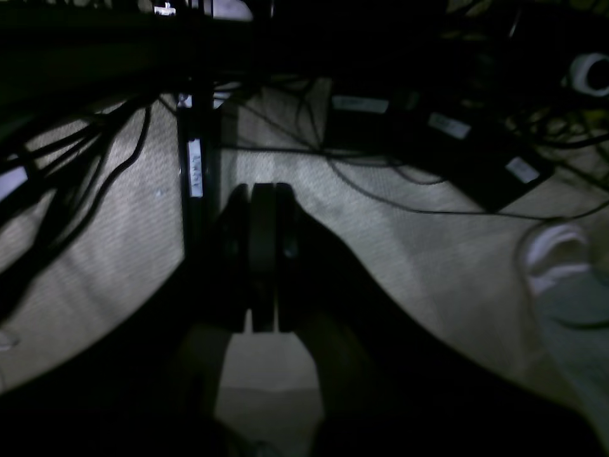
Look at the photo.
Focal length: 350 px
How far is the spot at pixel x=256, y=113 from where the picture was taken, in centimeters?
Roughly 58.3 cm from the viewpoint.
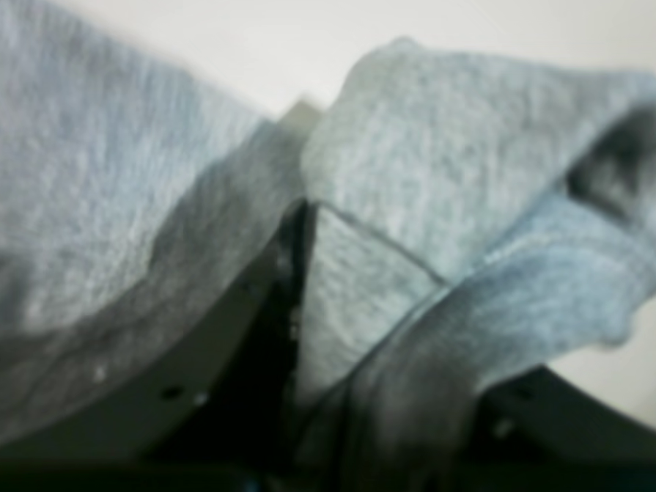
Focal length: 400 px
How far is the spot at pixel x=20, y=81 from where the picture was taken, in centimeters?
Roughly 13.8 cm from the viewpoint.
